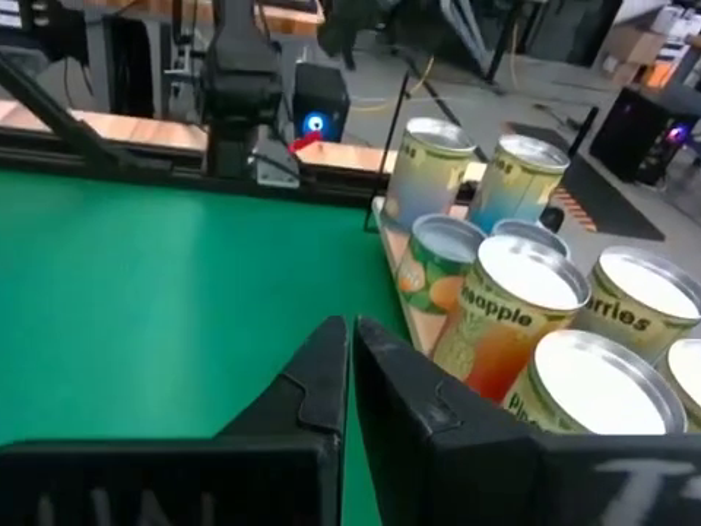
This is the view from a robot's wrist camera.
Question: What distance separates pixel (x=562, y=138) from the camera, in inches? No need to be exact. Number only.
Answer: 127

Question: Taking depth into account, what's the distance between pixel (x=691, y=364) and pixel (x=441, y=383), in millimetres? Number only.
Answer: 239

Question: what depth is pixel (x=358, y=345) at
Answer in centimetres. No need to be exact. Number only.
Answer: 9

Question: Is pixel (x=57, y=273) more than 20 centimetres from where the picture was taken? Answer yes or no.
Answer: yes

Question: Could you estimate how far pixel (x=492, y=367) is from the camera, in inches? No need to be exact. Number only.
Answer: 12

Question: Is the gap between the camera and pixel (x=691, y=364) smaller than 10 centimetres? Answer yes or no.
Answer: no

